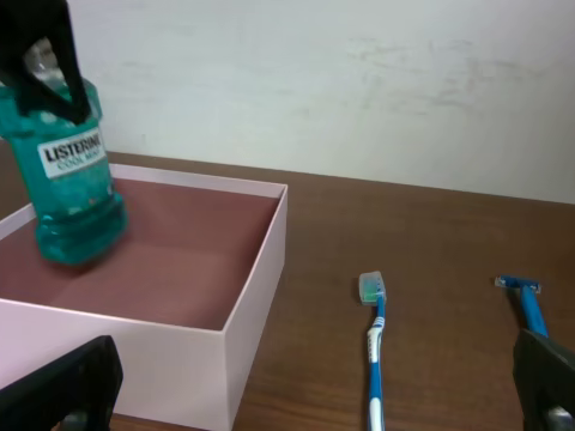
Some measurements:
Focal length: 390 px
nearest pick (the spot at 276,374, the spot at 122,17) = spot at 276,374
the spot at 566,381 or the spot at 125,50 nearer camera = spot at 566,381
nearer of the spot at 109,272 and the spot at 310,61 = spot at 109,272
the spot at 308,102 z distance from camera (inches) = 23
range the spot at 125,50 to the spot at 109,272 (inches) = 15
